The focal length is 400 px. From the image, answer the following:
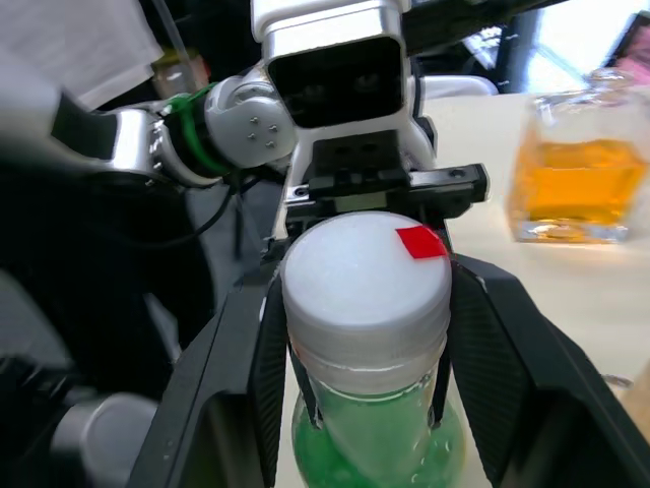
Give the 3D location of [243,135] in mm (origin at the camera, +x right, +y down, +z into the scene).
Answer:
(-54, -69, 263)

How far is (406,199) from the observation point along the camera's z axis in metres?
0.140

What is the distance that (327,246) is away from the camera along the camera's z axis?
9.1 cm

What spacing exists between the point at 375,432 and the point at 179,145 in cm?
24.2

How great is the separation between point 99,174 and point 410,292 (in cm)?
28.1

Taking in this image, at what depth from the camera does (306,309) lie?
79 millimetres

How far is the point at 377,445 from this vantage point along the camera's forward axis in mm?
105

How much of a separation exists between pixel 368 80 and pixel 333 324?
7.7 cm

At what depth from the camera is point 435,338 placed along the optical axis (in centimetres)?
8.1

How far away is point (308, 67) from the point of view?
4.38 inches

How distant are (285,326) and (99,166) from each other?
0.258 meters

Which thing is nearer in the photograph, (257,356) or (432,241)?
(257,356)

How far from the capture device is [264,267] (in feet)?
0.310

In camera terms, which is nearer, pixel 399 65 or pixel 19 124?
pixel 399 65

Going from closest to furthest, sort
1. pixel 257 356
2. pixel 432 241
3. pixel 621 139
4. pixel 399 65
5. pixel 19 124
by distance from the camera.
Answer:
pixel 257 356, pixel 432 241, pixel 399 65, pixel 19 124, pixel 621 139

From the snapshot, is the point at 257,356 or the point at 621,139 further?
the point at 621,139

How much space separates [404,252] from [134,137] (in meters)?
0.264

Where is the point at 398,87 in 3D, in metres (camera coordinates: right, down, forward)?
(0.023, -0.047, 0.124)

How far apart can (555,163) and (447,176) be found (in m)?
0.230

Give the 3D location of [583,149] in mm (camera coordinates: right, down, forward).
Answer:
(201, -71, 307)

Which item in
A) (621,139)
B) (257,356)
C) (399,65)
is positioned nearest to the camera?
(257,356)

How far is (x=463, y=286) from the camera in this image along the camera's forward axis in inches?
3.14

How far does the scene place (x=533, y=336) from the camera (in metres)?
0.063
